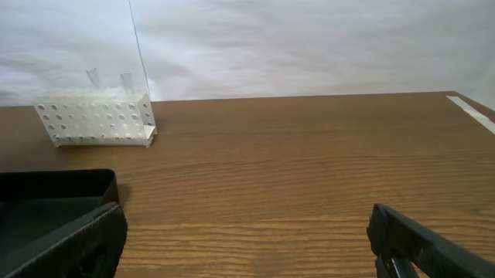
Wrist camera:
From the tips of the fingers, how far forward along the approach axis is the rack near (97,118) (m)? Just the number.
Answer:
0.296
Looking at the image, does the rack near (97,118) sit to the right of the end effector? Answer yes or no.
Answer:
no
